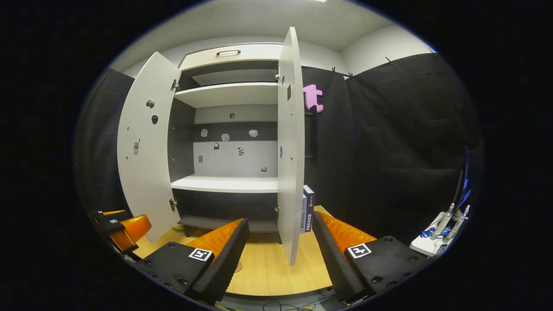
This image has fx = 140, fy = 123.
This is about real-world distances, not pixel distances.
Between point (274, 175) and point (333, 178), the distance is 53.2 centimeters.
The range from the camera to point (274, 175) is 84.1 centimeters.
The camera is separated from point (207, 122) by 73.3 centimeters.
The estimated depth of point (229, 69) from the camera is 51.9 centimeters.
